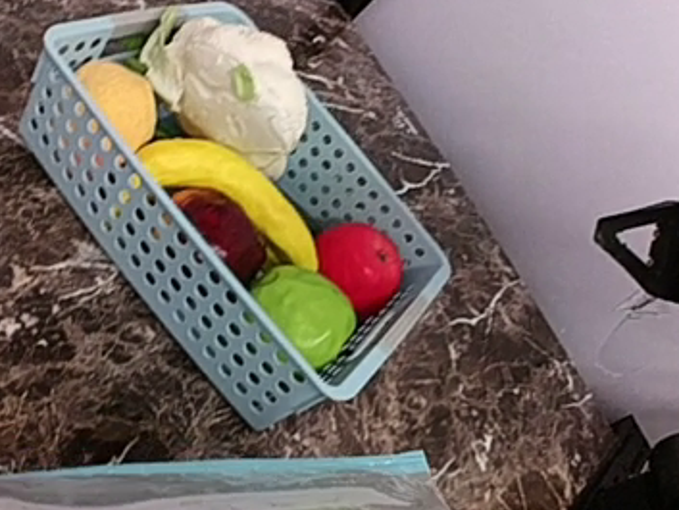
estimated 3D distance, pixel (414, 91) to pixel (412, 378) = 52.2 centimetres
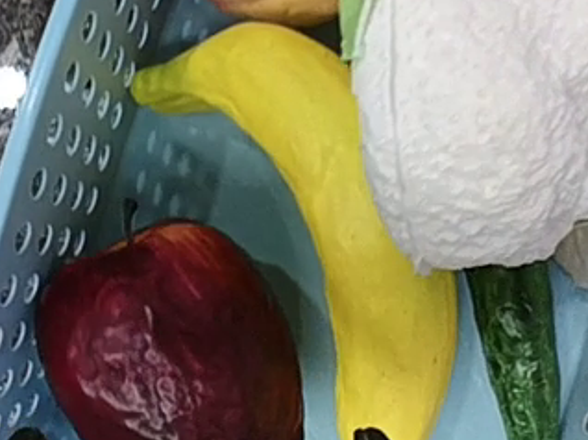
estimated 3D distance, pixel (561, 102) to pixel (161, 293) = 10.4 centimetres
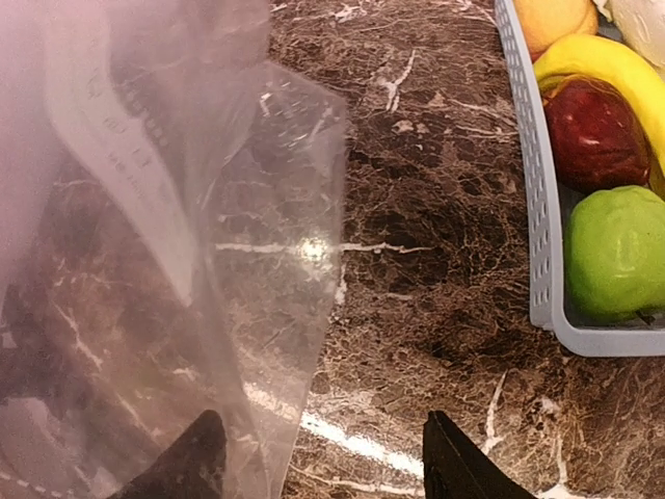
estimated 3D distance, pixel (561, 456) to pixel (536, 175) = 18.1 centimetres
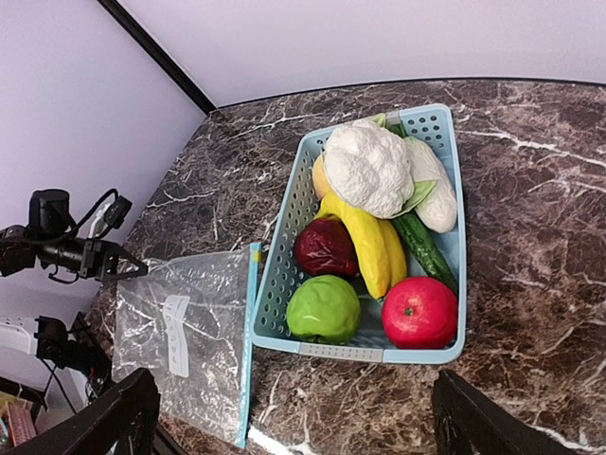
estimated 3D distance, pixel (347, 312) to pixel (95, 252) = 39.1 centimetres
